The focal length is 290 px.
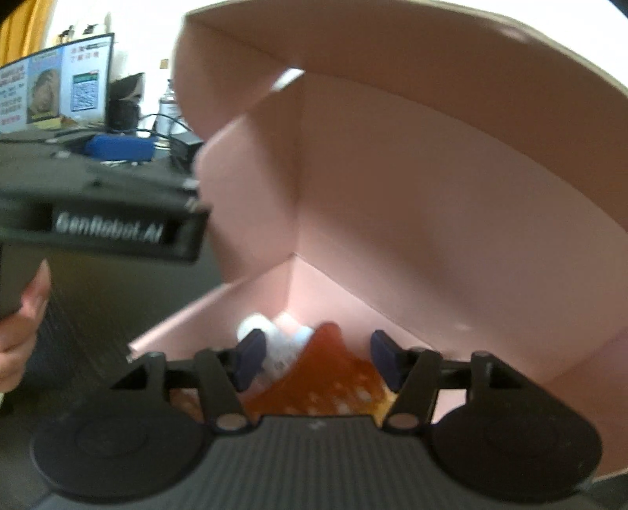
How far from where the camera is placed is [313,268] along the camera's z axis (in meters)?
0.187

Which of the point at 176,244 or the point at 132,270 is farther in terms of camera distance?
the point at 132,270

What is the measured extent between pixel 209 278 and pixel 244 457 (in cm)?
21.8

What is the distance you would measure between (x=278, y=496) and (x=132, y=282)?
0.795 feet

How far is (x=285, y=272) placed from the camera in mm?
193

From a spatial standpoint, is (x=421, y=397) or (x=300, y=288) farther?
(x=300, y=288)

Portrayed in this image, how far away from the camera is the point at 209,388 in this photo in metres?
0.069

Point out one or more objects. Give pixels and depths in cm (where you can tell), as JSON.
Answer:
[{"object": "small white bottle", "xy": [274, 345]}, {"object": "monitor", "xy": [58, 86]}, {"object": "black housing", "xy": [110, 231], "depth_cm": 8.3}, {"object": "pink cardboard box", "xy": [431, 204]}]

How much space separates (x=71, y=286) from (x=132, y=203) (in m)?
0.197

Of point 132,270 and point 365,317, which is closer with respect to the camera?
point 365,317

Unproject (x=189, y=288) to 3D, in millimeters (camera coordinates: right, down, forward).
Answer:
(-107, 18, 231)

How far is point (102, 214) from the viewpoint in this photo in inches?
3.14

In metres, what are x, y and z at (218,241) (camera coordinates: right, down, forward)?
(-0.048, -0.012, 0.137)

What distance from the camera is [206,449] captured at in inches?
1.80

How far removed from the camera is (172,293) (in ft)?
0.729

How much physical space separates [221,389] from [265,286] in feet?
0.383

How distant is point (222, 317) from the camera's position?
163mm

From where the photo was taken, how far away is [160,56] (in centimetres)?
50.2
